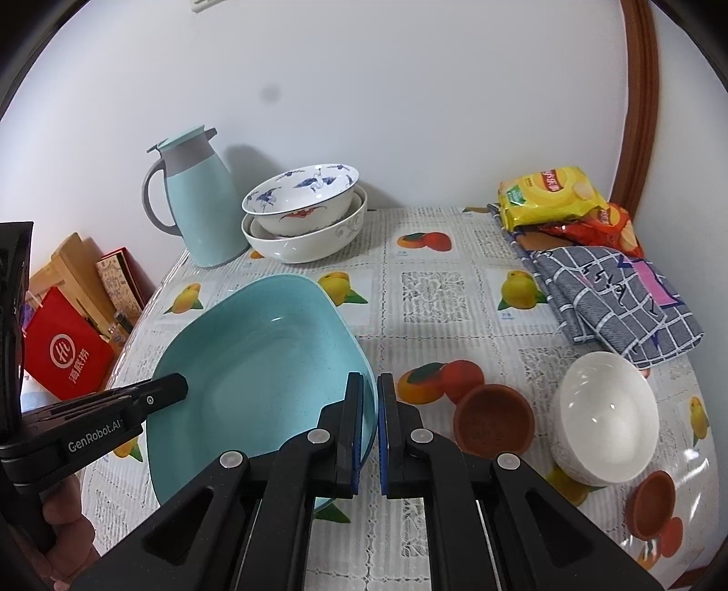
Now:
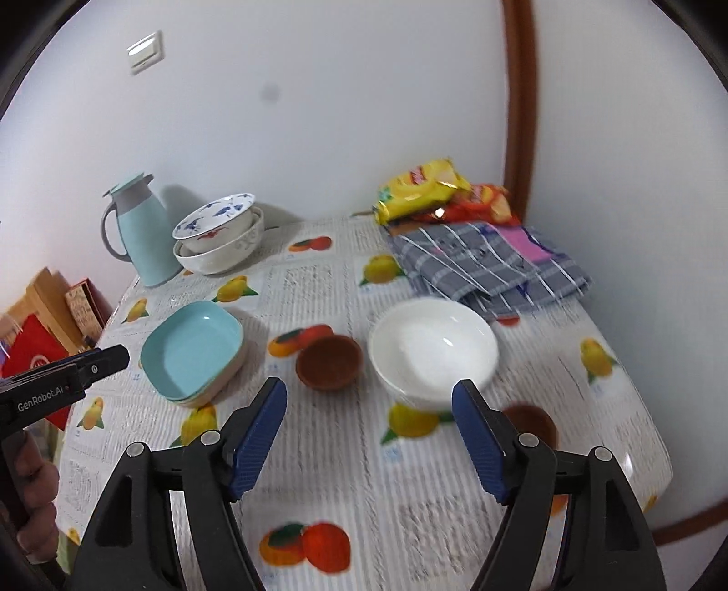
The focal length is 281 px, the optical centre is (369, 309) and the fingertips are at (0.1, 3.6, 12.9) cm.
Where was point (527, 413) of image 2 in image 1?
[661, 482]
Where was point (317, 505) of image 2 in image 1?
out of view
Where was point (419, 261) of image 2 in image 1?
[578, 294]
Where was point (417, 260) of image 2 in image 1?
[575, 292]
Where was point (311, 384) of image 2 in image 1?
[475, 453]
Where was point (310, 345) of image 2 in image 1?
[469, 397]
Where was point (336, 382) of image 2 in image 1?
[506, 451]
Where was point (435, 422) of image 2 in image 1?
[587, 491]
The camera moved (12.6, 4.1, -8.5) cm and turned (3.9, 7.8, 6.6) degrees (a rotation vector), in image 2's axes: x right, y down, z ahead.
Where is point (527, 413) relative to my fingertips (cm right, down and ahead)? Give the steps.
Same point in image 1: (661, 482)
Lens distortion: too large to triangulate
Estimated depth ~ 22.0 cm
Right of the camera ~ 14.7 cm
Down from the camera ~ 9.7 cm
Offset = (right, down, depth) - fingertips = (14.7, 9.7, 22.0) - (0.1, 3.6, 12.9) = (14.6, 6.1, 9.1) cm
Would the fingertips close on that exact spot? no
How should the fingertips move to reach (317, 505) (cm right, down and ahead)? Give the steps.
Same point in image 1: out of view, so can't triangulate
Estimated depth ~ 20.1 cm
Right of the camera ~ -4.6 cm
Down from the camera ~ 17.3 cm
Offset = (right, down, depth) - fingertips = (-4.6, 17.3, 20.1) - (0.1, 3.6, 12.9) = (-4.7, 13.7, 7.2) cm
Would the fingertips close on that exact spot? no
